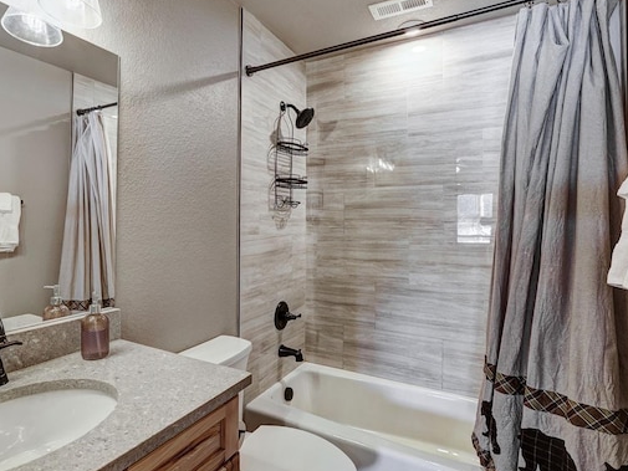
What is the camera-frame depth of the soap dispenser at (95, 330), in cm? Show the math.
Edges: (94, 292), (94, 360)
Real size parallel to the image plane ≈ 21.8 cm
Size in the image = 360 - 292 = 68 px
Focal length ≈ 360 px
Depth = focal length * real size / size in the image = 360 * 21.8 / 68 = 115.4 cm
